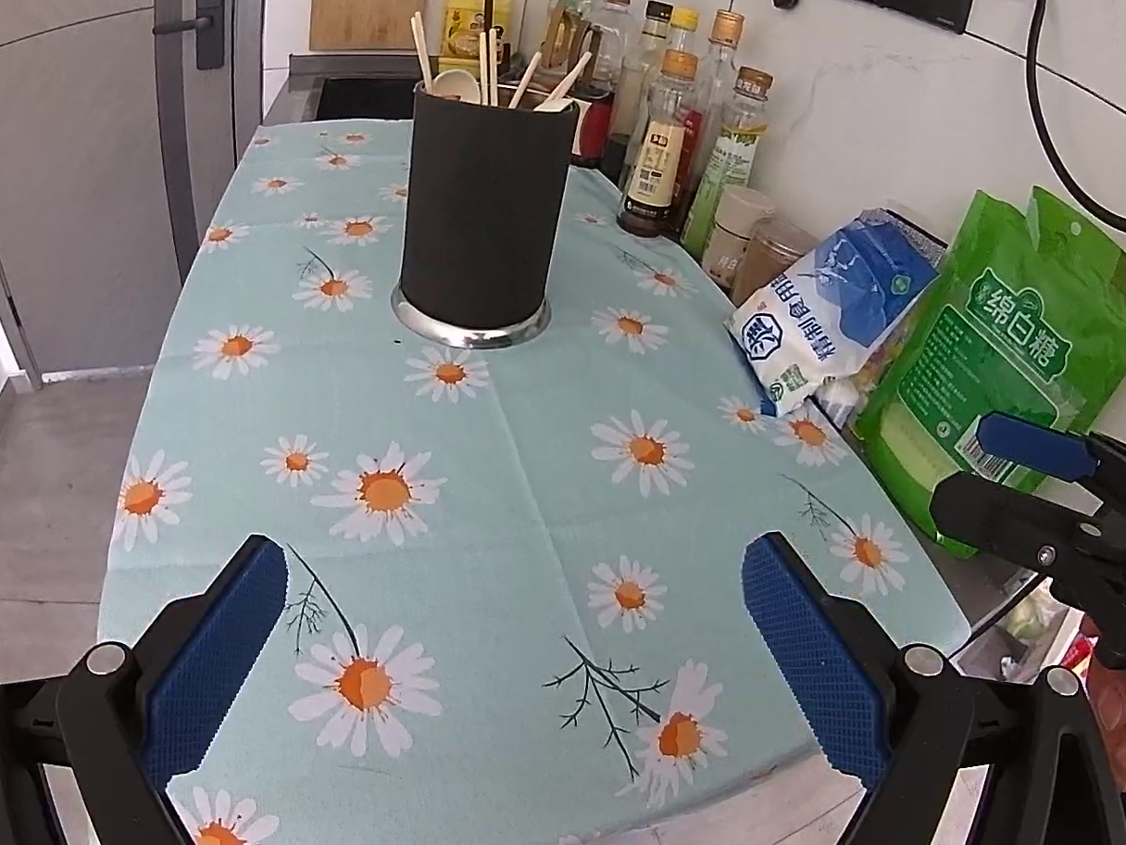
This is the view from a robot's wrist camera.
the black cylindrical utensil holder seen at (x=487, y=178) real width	10.0 cm.
